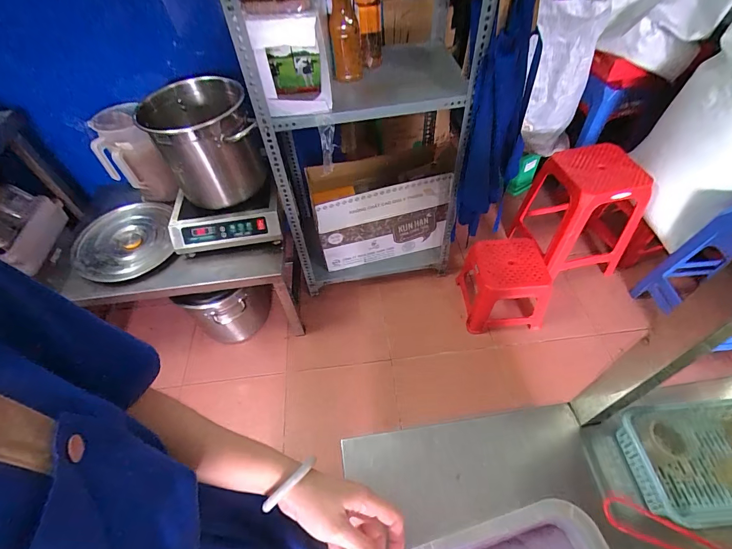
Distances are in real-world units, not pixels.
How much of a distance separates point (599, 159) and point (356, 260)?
0.958 m

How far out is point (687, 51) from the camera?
1.301m

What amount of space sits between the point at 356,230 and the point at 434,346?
0.545 meters

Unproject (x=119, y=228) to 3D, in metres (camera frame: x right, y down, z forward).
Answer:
(-0.870, -0.163, 1.272)

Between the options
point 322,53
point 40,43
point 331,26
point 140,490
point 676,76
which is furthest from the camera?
point 676,76

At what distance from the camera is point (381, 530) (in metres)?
0.369

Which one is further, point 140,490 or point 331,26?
point 331,26

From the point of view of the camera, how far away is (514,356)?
1.330 m

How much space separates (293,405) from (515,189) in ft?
4.887

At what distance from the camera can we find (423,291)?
5.182ft

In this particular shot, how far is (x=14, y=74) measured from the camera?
4.057 feet

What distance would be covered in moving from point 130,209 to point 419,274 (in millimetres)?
1162

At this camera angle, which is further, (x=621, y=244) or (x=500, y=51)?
(x=621, y=244)

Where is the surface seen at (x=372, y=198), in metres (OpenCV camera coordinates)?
(0.024, -0.266, 1.269)

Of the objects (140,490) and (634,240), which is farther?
(634,240)

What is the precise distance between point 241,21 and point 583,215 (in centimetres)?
118.6

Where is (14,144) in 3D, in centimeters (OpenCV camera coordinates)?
(-123.6, -45.6, 126.9)

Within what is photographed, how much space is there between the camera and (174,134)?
971 millimetres

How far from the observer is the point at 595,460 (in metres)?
0.437

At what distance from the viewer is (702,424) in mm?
437

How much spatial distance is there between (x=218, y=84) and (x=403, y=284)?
102.0 centimetres

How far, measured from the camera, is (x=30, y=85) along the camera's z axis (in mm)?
1252

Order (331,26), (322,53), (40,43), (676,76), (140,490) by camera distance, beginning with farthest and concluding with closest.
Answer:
(676,76) → (40,43) → (331,26) → (322,53) → (140,490)
